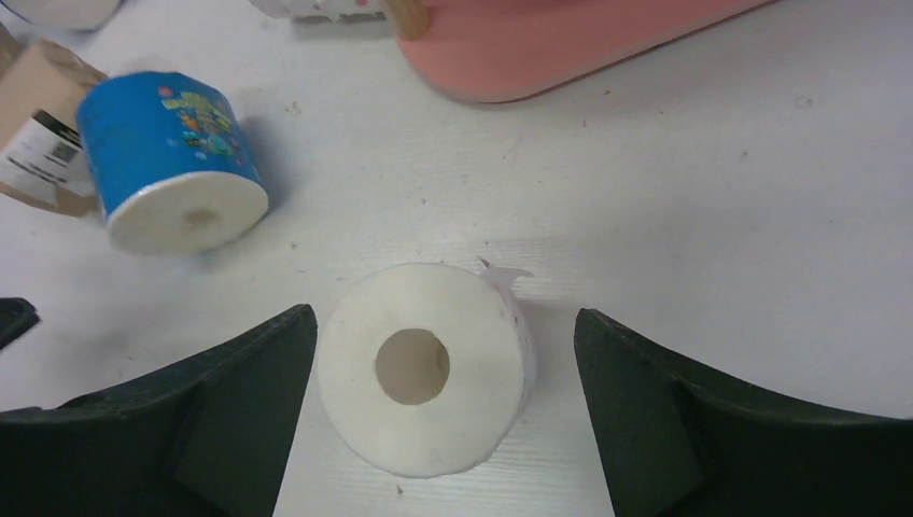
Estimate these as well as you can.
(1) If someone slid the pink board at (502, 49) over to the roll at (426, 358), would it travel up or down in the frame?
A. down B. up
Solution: A
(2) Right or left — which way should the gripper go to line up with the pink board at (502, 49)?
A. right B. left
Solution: A
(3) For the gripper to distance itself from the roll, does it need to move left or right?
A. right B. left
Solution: A
